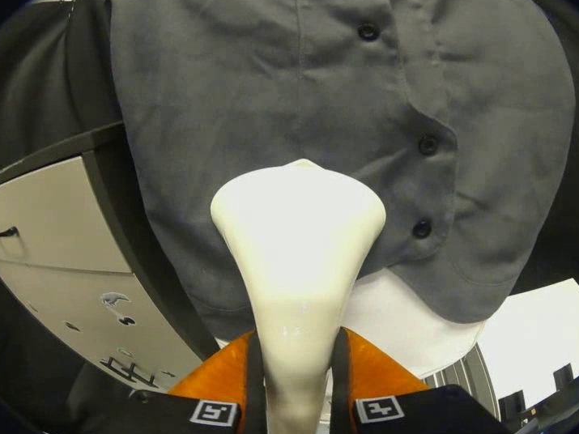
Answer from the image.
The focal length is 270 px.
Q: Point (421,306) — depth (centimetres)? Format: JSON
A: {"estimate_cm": 25.5}
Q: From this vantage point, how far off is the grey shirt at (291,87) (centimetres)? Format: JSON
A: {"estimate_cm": 17.2}
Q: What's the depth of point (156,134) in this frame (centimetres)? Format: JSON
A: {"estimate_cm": 17.5}
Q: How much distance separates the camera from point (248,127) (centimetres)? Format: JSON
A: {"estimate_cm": 18.6}
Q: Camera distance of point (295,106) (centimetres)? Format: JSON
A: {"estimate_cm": 17.9}
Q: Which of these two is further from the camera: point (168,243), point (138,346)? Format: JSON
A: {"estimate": "point (138,346)"}
